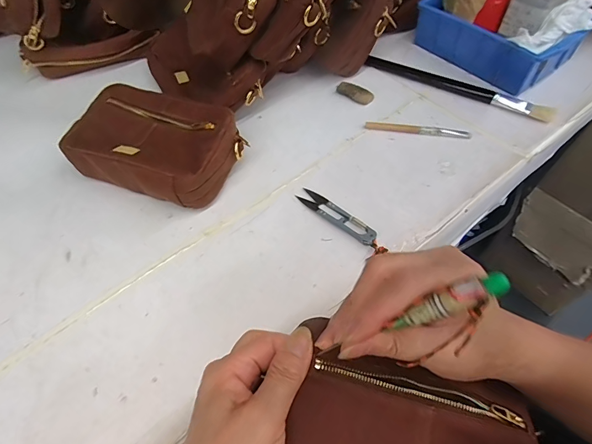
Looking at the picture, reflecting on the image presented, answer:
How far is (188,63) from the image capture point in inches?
20.98

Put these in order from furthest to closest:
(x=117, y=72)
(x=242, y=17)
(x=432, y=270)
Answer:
(x=117, y=72) > (x=242, y=17) > (x=432, y=270)

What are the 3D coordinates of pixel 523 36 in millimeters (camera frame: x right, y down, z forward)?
(284, -231, 464)

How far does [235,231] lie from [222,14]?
0.239 meters

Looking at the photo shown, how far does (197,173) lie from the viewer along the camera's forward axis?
389 mm

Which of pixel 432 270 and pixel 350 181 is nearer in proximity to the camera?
pixel 432 270

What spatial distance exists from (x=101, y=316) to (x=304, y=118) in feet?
1.101

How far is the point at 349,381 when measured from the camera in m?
0.227

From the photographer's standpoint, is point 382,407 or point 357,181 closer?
point 382,407

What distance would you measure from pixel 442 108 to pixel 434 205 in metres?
0.174

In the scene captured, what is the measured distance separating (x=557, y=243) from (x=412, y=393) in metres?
0.865

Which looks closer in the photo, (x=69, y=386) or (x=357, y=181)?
(x=69, y=386)

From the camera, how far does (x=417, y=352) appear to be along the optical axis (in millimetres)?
208

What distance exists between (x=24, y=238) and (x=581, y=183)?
101.0 centimetres

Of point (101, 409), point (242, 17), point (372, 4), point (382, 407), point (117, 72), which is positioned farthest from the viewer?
point (117, 72)

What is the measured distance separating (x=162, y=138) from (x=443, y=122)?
1.162 feet

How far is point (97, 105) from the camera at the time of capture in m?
0.457

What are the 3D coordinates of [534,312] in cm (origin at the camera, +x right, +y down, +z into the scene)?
(76.2, 29.0, 118.8)

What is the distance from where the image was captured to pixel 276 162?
46.9 cm

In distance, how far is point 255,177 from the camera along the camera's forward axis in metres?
0.458

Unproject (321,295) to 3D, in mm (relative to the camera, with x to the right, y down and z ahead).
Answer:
(25, 71, 359)

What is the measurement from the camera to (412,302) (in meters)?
0.188

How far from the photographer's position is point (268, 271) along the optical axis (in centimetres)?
37.3
